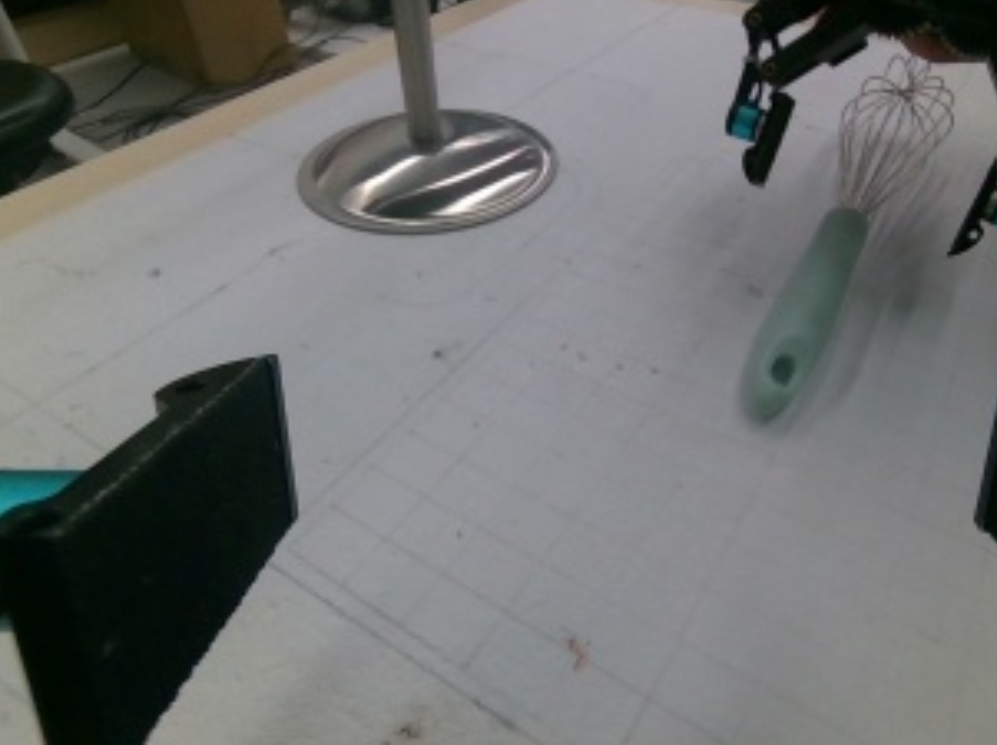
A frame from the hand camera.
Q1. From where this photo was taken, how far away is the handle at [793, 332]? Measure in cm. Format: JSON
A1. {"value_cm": 28.0}

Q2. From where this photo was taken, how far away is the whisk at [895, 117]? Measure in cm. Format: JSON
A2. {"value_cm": 47.4}

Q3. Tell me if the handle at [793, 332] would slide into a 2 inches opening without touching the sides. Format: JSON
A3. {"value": true}

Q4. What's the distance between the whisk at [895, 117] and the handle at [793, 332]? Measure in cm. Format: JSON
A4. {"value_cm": 27.7}

